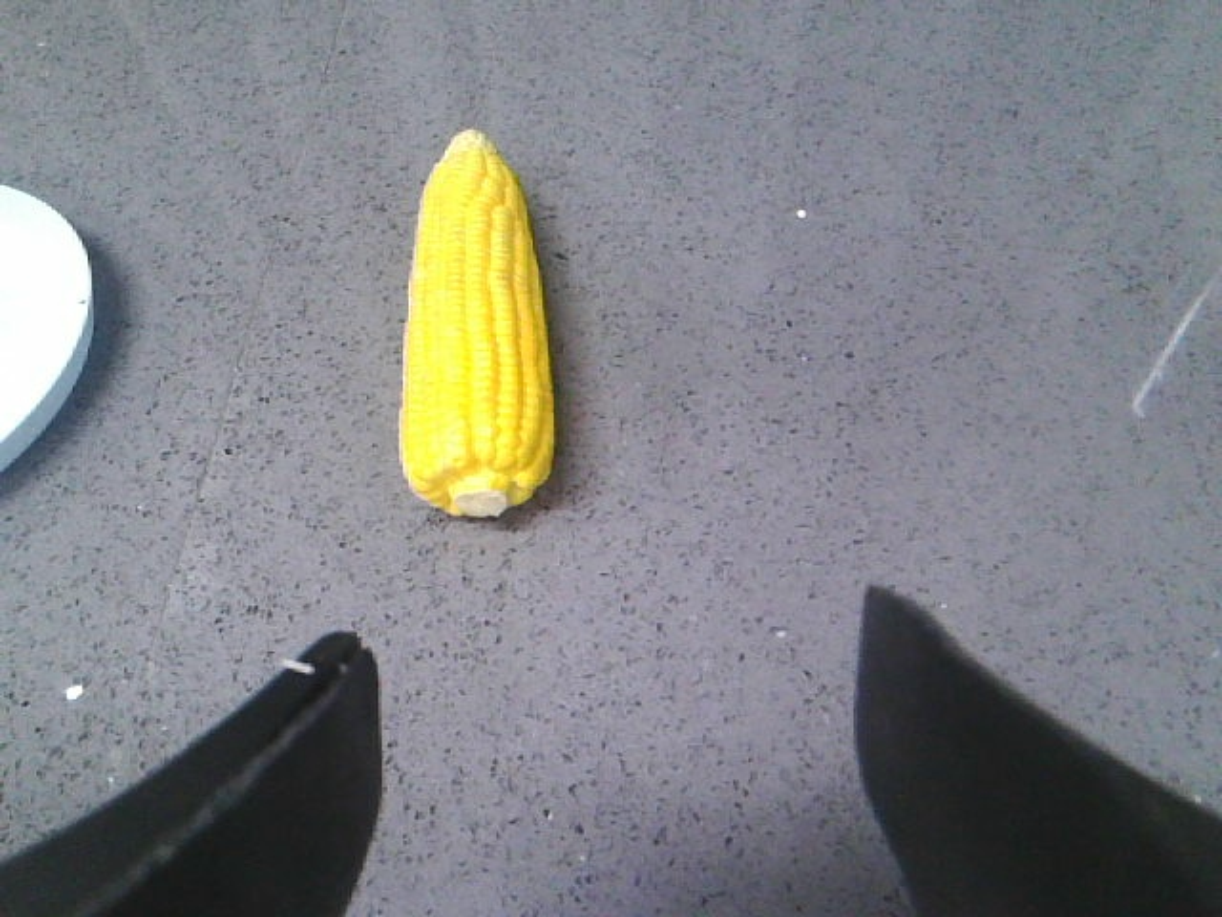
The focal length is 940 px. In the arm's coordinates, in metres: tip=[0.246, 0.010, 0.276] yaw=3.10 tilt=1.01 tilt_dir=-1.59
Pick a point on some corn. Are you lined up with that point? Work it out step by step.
Corn: pixel (478, 428)
Spot straight below the gripper: below the picture
Offset right in the picture: about -0.049 m
Offset up in the picture: about 0.137 m
Picture right, in the arm's axes = (cos(yaw), sin(yaw)) = (cos(3.10), sin(3.10)) = (-0.999, 0.042)
Picture up, in the arm's axes = (-sin(yaw), cos(yaw)) = (-0.042, -0.999)
Move = offset right * picture right + offset up * picture up = -0.049 * (-0.999, 0.042) + 0.137 * (-0.042, -0.999) = (0.043, -0.139) m
New position = tip + move = (0.246, 0.010) + (0.043, -0.139) = (0.289, -0.129) m
Length of the move = sqrt(0.043^2 + (-0.139)^2) = 0.145 m
Lined up (within 0.02 m)? 0.145 >= 0.02, so no
